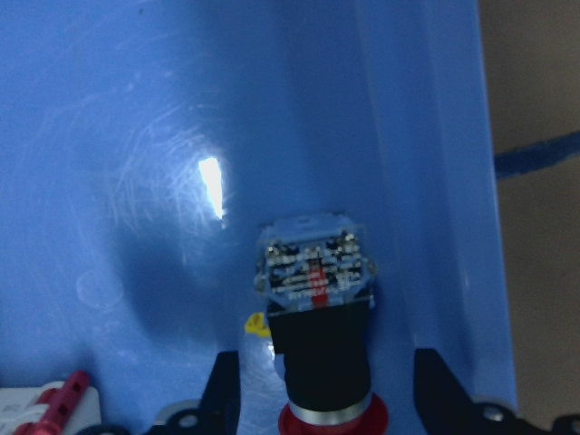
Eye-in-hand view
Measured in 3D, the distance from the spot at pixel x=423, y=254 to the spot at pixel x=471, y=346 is 3.6 cm.
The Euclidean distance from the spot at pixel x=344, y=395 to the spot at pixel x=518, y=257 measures 8.6 cm.
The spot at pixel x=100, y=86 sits 12.7 cm from the camera.
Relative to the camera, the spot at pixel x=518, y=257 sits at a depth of 16.1 cm.
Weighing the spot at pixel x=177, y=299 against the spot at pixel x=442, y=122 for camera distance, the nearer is the spot at pixel x=442, y=122.
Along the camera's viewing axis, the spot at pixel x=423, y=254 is 14.6 cm out.
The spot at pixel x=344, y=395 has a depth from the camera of 13.0 cm.
